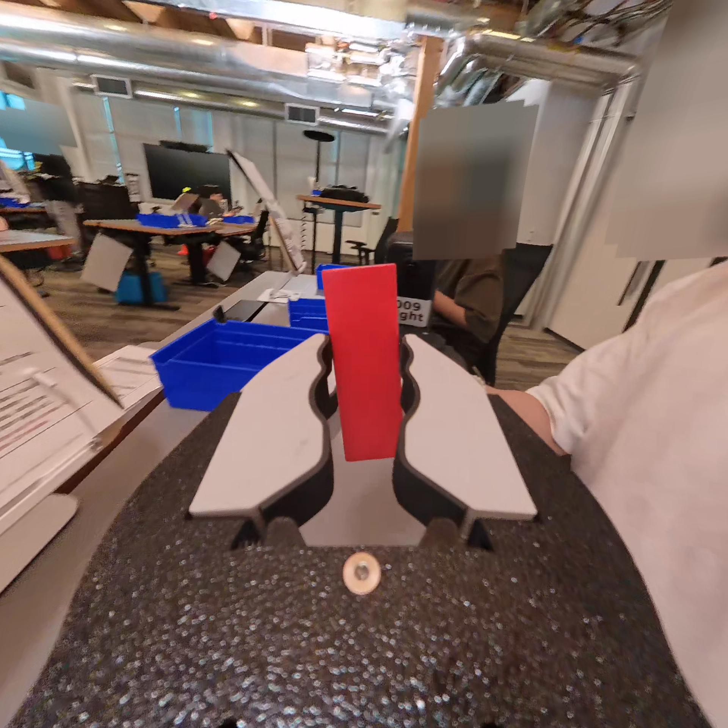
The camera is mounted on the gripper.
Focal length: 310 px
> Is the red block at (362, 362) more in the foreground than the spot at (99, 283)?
Yes
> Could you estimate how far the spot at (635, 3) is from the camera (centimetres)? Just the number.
268.1
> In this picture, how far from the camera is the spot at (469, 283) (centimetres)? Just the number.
116.7
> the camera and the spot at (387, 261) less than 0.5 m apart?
Yes
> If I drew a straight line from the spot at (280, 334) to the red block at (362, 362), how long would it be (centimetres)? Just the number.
58.3
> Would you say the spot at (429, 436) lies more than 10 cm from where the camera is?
No
